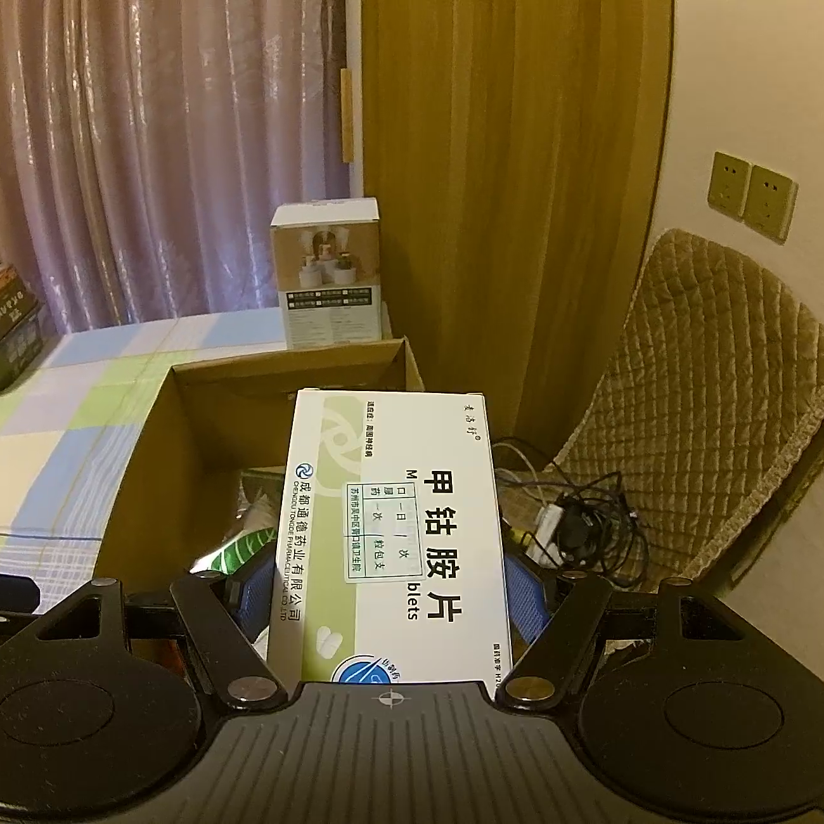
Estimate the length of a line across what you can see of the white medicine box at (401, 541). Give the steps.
Real size ~ 6.3 cm
Opposite edges: (277, 538), (501, 545)
Apparent size = sqrt((501 - 277)**2 + (545 - 538)**2) = 224 px
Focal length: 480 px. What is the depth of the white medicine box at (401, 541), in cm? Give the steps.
Depth = focal length * real size / apparent size = 480 * 6.3 / 224 = 13.5 cm
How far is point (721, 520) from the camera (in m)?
0.480
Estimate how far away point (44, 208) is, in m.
1.155
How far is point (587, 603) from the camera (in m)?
0.081
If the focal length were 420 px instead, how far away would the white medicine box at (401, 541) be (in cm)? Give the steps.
Depth = focal length * real size / apparent size = 420 * 6.3 / 224 = 11.8 cm
